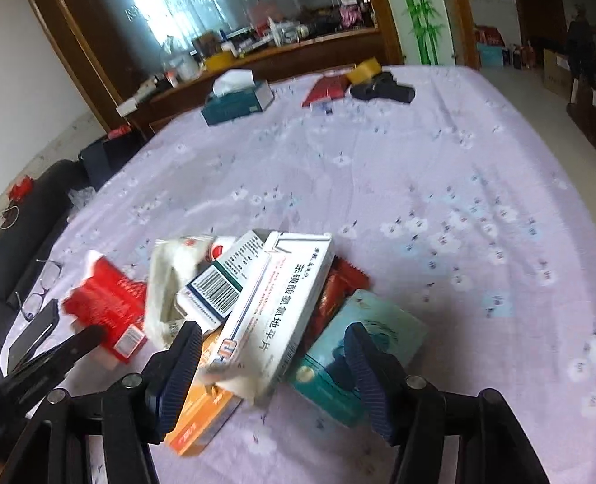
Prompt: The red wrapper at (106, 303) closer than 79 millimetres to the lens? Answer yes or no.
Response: No

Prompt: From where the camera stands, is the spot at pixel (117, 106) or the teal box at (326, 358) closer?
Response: The teal box at (326, 358)

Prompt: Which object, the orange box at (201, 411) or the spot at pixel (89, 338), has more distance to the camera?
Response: The spot at pixel (89, 338)

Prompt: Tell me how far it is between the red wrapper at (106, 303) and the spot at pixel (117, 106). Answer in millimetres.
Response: ~1393 millimetres

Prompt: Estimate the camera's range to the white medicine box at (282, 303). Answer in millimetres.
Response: ~157 millimetres

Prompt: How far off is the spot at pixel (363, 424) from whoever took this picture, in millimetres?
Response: ~134 millimetres

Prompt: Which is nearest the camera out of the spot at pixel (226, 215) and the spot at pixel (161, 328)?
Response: The spot at pixel (161, 328)

